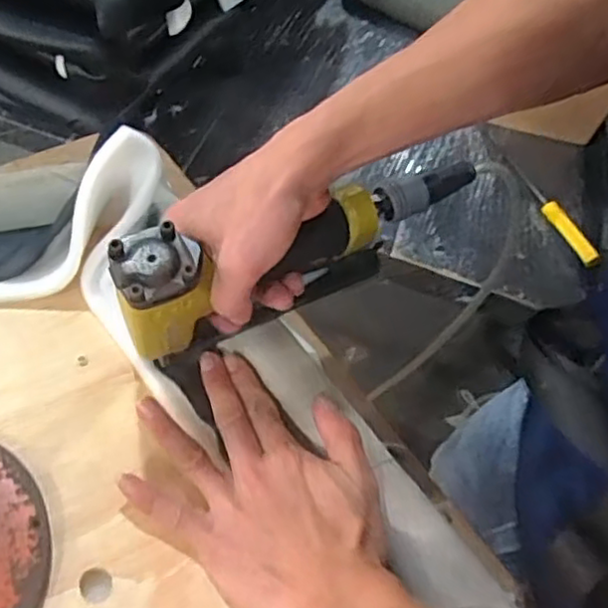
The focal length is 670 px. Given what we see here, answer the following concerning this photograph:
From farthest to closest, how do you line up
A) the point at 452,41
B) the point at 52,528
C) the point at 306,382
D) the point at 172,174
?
the point at 172,174
the point at 306,382
the point at 52,528
the point at 452,41

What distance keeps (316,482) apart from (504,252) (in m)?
0.730

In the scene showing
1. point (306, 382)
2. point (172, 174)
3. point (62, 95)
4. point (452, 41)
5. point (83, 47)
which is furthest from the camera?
point (62, 95)

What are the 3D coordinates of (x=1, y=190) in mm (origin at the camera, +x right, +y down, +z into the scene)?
(-249, -92, 516)

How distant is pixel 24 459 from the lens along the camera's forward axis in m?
0.427

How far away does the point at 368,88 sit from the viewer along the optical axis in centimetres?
37.3

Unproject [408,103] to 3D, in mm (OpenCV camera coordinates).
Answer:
(56, -111, 372)

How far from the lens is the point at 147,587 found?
1.336 ft

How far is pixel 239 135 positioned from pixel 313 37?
0.327m

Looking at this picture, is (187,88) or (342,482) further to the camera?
(187,88)

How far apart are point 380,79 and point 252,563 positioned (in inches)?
11.02

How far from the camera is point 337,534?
411 millimetres

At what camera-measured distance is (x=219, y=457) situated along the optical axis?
451mm

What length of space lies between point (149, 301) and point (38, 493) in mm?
150

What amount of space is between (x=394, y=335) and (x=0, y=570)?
152.1cm

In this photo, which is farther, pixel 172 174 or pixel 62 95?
pixel 62 95

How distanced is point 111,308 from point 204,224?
142 millimetres

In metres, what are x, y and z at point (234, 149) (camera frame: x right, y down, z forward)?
(-0.119, -0.262, 1.110)

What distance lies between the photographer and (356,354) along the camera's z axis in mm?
1845

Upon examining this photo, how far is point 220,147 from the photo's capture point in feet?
3.624

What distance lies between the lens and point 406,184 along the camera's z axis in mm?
461

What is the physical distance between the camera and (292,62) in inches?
49.40

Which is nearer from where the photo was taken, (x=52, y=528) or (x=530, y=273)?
(x=52, y=528)
